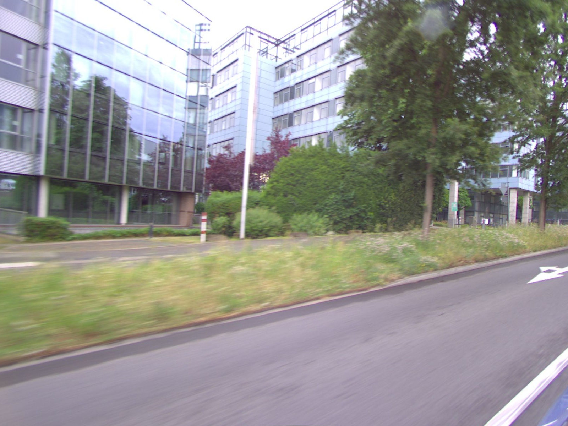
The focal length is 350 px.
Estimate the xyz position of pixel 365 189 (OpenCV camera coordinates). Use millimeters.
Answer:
(4242, -1213, 18239)

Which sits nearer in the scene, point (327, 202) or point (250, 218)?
point (250, 218)

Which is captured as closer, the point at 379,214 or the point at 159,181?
the point at 379,214

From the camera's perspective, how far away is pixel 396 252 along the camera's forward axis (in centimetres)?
851

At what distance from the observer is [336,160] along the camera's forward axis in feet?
59.9

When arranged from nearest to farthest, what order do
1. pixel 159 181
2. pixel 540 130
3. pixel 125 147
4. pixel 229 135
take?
1. pixel 540 130
2. pixel 125 147
3. pixel 159 181
4. pixel 229 135

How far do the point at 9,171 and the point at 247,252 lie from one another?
19.0m

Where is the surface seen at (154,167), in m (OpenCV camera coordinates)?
(-9.53, -3.29, 26.55)

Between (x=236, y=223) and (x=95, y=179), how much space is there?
12918 millimetres

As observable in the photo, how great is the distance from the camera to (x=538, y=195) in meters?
19.6

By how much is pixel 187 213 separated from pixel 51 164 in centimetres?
1108

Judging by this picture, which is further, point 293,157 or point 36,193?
point 36,193

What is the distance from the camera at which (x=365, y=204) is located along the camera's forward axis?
18.2 meters

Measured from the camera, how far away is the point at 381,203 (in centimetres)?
1893

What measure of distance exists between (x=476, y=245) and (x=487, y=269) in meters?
2.34

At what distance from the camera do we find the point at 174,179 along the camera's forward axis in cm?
2808

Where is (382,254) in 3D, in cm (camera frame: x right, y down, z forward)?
(240, 97, 850)

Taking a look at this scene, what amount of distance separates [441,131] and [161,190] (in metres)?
23.9

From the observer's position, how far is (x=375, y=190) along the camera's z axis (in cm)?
1869

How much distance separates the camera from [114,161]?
23.9 metres

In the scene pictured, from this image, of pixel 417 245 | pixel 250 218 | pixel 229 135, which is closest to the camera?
pixel 417 245

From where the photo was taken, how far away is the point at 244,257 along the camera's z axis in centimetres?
759

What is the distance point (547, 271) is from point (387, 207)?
33.6 feet
